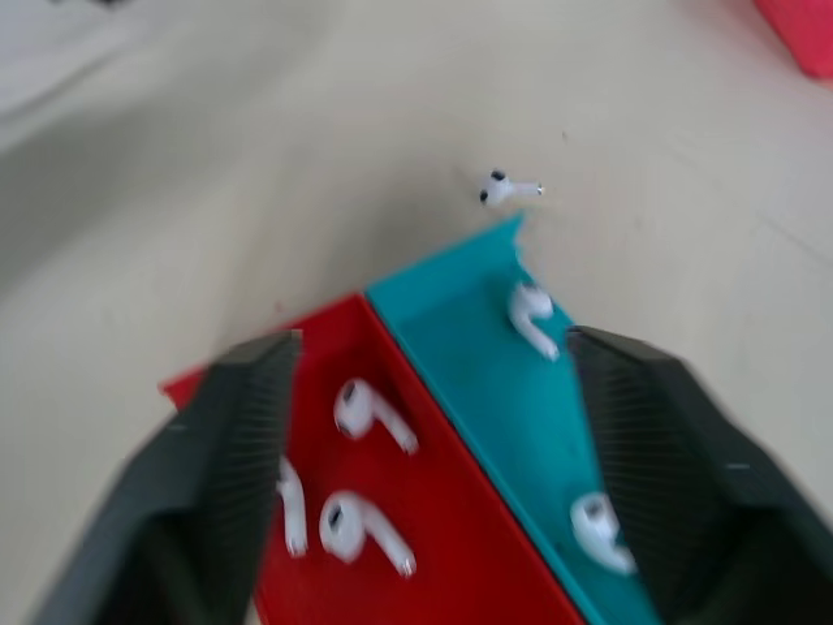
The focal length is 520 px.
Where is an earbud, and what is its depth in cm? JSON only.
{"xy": [352, 517], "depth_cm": 16.1}
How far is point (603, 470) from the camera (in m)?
0.088
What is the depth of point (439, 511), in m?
0.174
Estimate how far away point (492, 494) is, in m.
0.147
